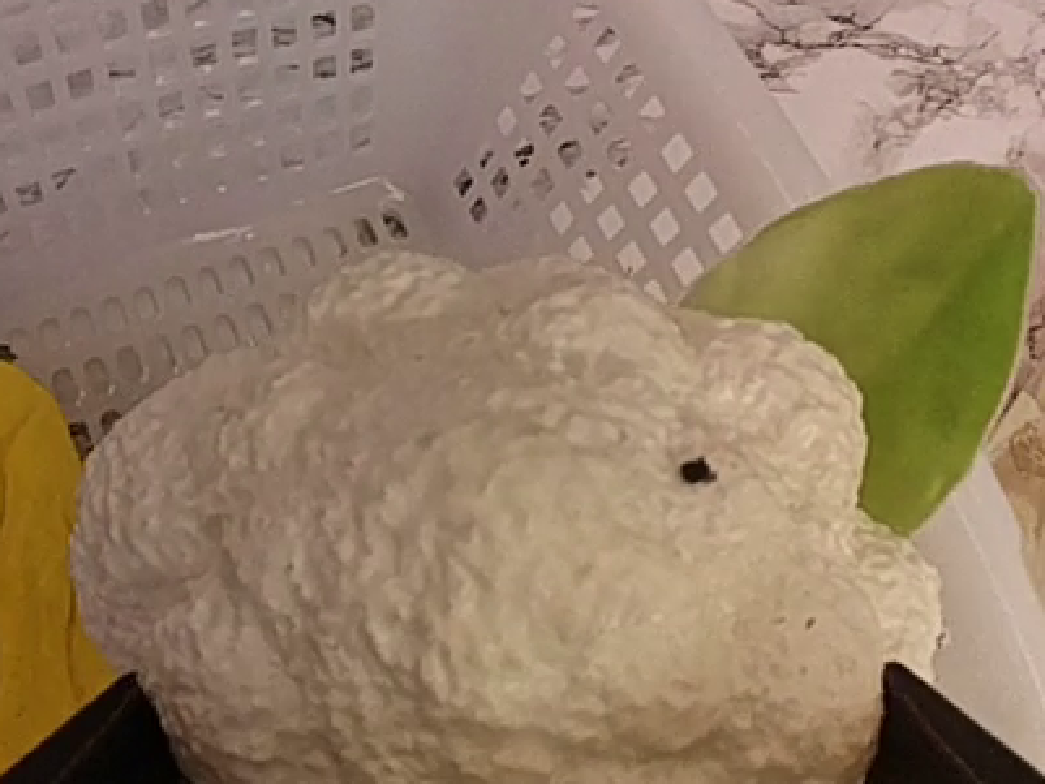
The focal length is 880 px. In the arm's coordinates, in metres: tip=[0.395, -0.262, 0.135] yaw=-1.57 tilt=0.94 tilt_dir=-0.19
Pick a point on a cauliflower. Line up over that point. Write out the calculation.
Cauliflower: at (496, 576)
Going straight down, the gripper lands at: (512, 727)
Offset right in the picture ≈ -0.010 m
Offset up in the picture ≈ 0.014 m
Picture right, in the arm's axes = (cos(yaw), sin(yaw)) = (cos(-1.57), sin(-1.57)) = (0.001, -1.000)
Picture up, in the arm's axes = (-sin(yaw), cos(yaw)) = (1.000, 0.001)
Move = offset right × picture right + offset up × picture up = -0.010 × (0.001, -1.000) + 0.014 × (1.000, 0.001) = (0.014, 0.010) m
New position = tip + move = (0.395, -0.262) + (0.014, 0.010) = (0.409, -0.252) m
Length of the move = √(0.014² + 0.010²) = 0.017 m
Lined up already (within 0.02 m)? 0.017 < 0.02, so yes
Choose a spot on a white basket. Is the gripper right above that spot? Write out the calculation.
White basket: at (79, 123)
Going straight down, the gripper lands at: (512, 727)
Offset right in the picture ≈ -0.091 m
Offset up in the picture ≈ 0.129 m
Picture right, in the arm's axes = (cos(yaw), sin(yaw)) = (cos(-1.57), sin(-1.57)) = (0.001, -1.000)
Picture up, in the arm's axes = (-sin(yaw), cos(yaw)) = (1.000, 0.001)
Move = offset right × picture right + offset up × picture up = -0.091 × (0.001, -1.000) + 0.129 × (1.000, 0.001) = (0.129, 0.091) m
New position = tip + move = (0.395, -0.262) + (0.129, 0.091) = (0.524, -0.171) m
Length of the move = √(0.129² + 0.091²) = 0.158 m
Lined up (within 0.02 m)? 0.158 ≥ 0.02, so no
